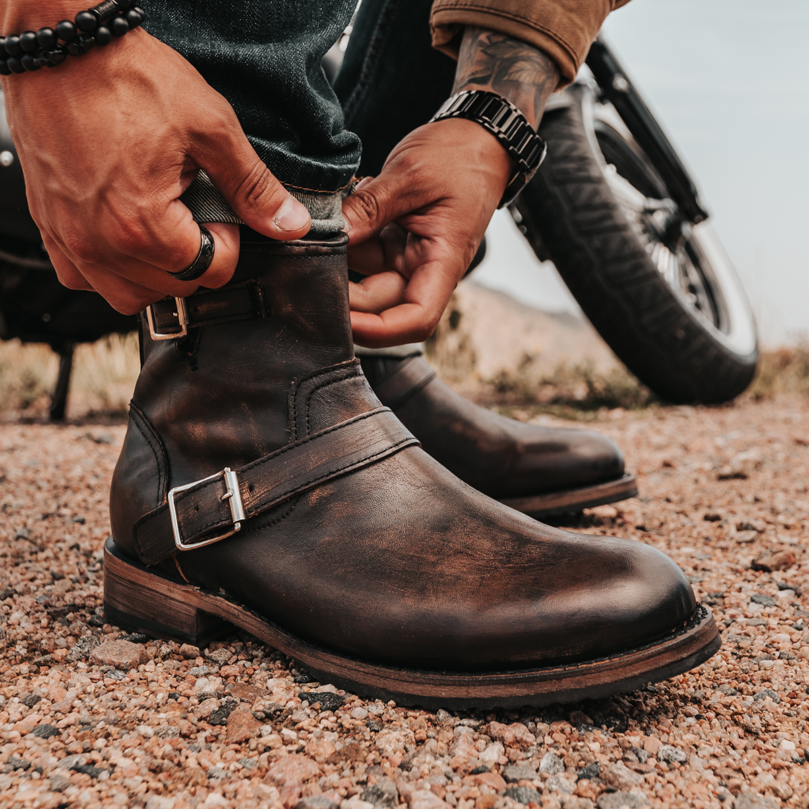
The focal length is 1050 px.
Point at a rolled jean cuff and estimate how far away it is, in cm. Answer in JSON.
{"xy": [311, 199], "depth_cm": 51.0}
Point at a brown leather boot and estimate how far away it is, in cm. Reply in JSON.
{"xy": [356, 519], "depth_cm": 49.9}
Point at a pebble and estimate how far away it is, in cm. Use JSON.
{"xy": [118, 654], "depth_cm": 52.1}
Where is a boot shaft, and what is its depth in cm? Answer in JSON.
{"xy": [241, 373], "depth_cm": 51.1}
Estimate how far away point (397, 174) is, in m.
0.572
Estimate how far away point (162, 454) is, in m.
0.536
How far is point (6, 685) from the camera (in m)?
0.491
